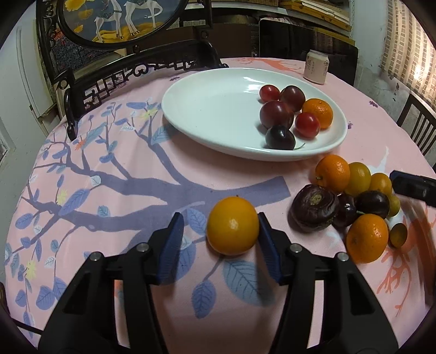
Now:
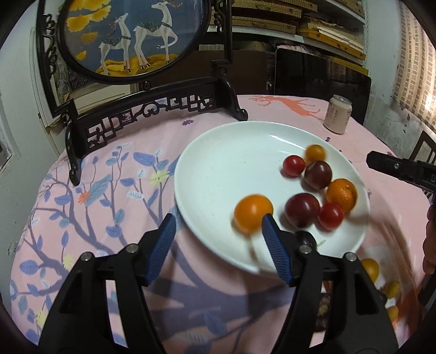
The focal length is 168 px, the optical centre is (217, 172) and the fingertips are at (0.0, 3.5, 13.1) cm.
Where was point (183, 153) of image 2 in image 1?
[167, 90]
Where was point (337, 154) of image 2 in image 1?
[312, 89]
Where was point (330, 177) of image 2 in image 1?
[304, 99]
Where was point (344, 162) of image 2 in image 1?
[319, 94]
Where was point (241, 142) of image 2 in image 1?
[221, 84]
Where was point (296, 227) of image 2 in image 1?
[272, 126]
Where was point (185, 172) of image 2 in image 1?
[171, 98]
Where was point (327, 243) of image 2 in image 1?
[307, 147]
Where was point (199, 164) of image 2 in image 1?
[184, 96]
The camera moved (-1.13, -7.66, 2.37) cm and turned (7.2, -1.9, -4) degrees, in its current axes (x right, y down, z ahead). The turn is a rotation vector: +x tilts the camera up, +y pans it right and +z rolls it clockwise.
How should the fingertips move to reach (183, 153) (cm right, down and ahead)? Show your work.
In image 1: (167, 90)
Lens distortion: too large to triangulate
Estimated depth ≈ 20.9 cm
Right of the camera = (x - centre x) × depth / focal length = (183 - 217) × 20.9 / 168 = -4.2 cm
Down from the camera = (y - centre y) × depth / focal length = (153 - 172) × 20.9 / 168 = -2.4 cm
Offset = (right, down, depth) - fingertips = (-4.2, -2.4, 20.9) - (0.0, 3.5, 13.1) = (-4.2, -5.9, 7.8) cm
Between the fingers? no
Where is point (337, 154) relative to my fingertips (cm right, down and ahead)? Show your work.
In image 1: (312, 89)
Lens distortion: too large to triangulate
Estimated depth ≈ 22.4 cm
Right of the camera ≈ 19.7 cm
Down from the camera ≈ -3.0 cm
Offset = (right, down, depth) - fingertips = (19.7, -3.0, 22.4) - (0.0, 3.5, 13.1) = (19.7, -6.5, 9.3) cm
Between the fingers? no
